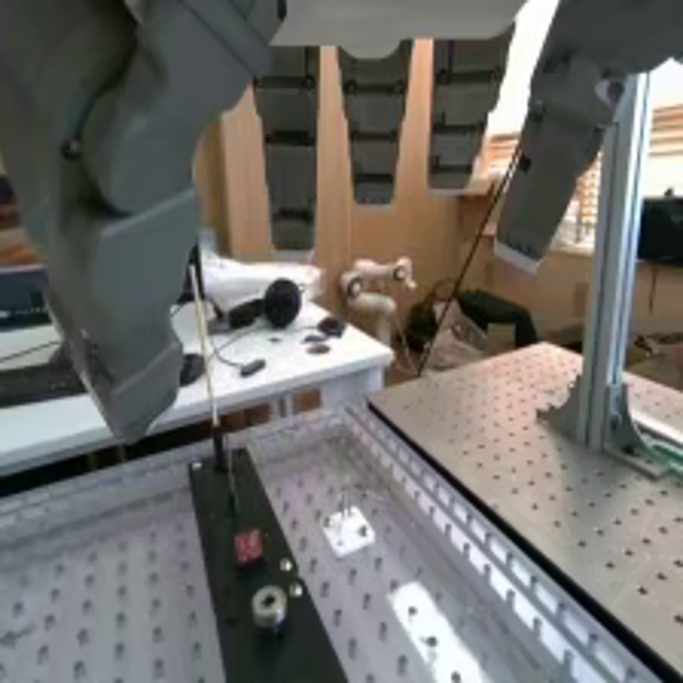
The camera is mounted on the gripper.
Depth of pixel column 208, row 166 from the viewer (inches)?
100.2
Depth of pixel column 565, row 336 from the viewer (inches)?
82.3
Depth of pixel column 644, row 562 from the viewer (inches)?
13.1
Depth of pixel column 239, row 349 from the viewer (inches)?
40.1
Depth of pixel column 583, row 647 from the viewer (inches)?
10.8
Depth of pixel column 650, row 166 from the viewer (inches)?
89.8
